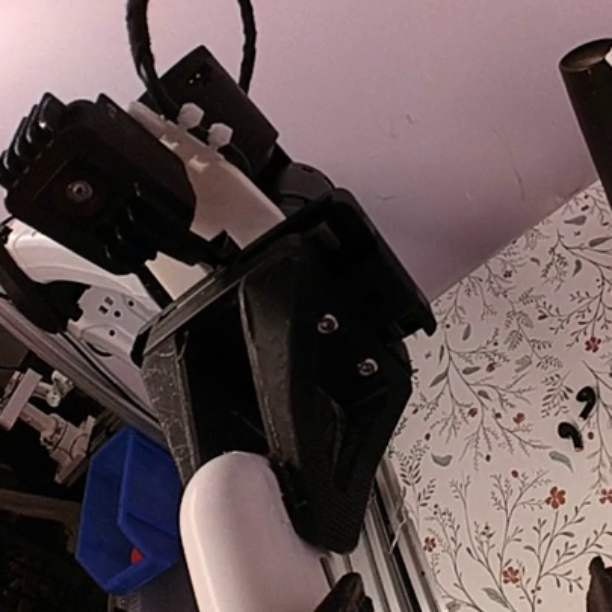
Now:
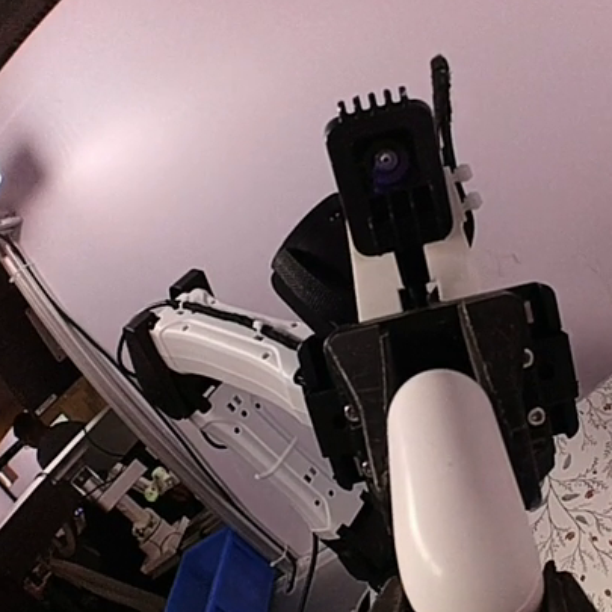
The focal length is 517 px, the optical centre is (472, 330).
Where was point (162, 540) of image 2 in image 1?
[70, 445]
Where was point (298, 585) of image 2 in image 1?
hidden
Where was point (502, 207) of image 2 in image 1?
[396, 65]
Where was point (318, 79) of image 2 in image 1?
out of view
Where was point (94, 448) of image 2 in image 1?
out of view
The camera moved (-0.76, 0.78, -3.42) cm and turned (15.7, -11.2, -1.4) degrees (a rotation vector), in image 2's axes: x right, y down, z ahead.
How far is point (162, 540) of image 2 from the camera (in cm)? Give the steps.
Same point in image 1: (70, 445)
Lens distortion: too large to triangulate
Estimated depth ≈ 111.8 cm
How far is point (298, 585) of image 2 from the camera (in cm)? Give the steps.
Same point in image 1: hidden, so can't triangulate
Estimated depth ≈ 71.6 cm
